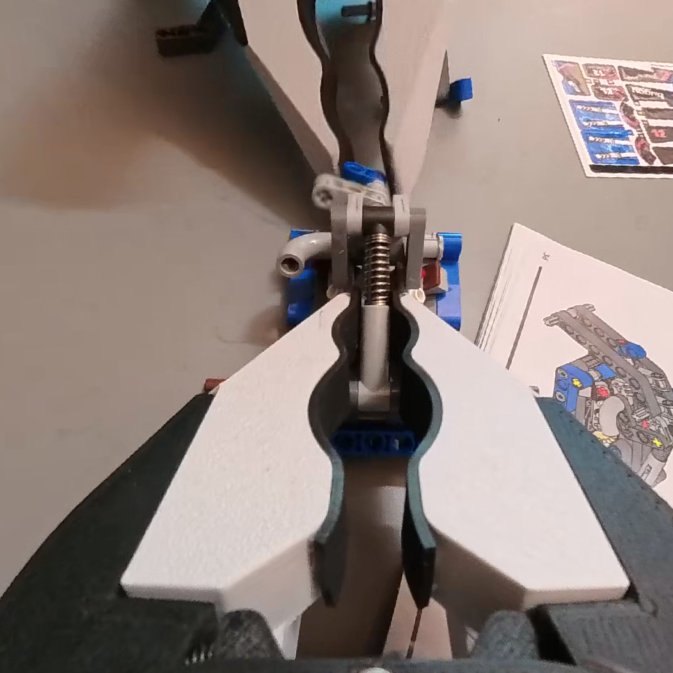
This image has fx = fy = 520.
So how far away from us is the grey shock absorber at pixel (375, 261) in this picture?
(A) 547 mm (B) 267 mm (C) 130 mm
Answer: (C)
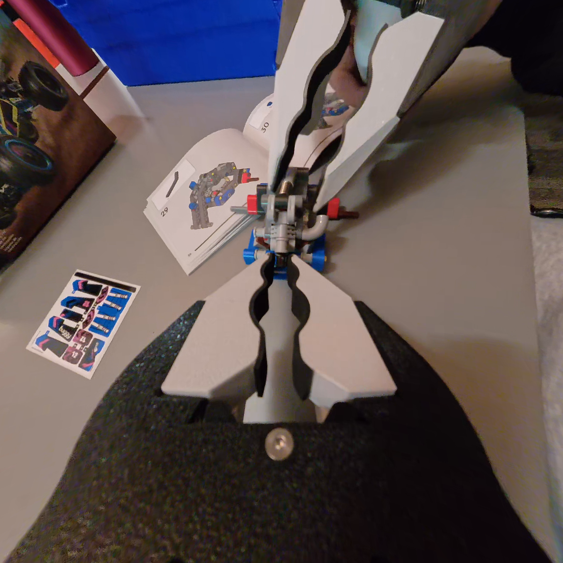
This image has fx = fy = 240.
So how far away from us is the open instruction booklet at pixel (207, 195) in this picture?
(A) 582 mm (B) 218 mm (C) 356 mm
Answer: (B)
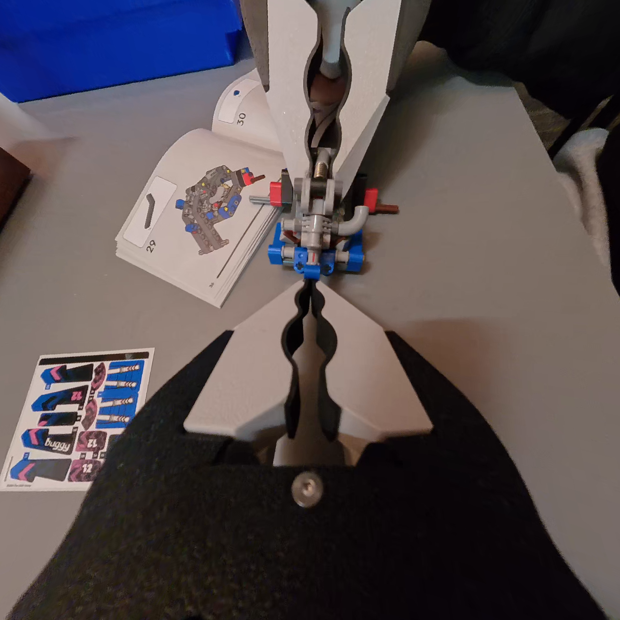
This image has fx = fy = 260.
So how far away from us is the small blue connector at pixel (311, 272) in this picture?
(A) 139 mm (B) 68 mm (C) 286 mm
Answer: (A)
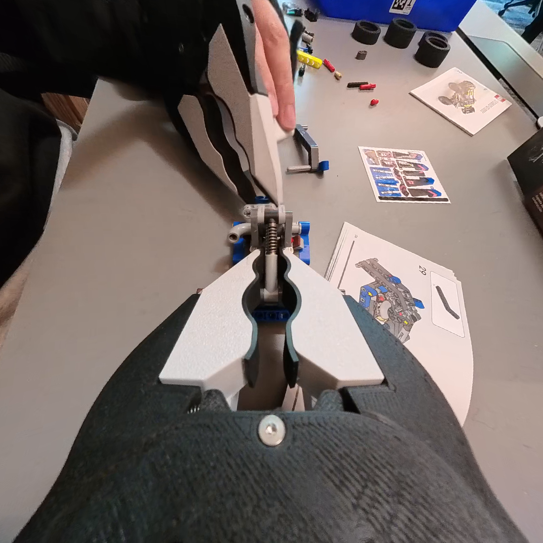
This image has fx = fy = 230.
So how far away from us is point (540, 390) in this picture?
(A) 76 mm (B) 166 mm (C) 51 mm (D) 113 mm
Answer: (B)
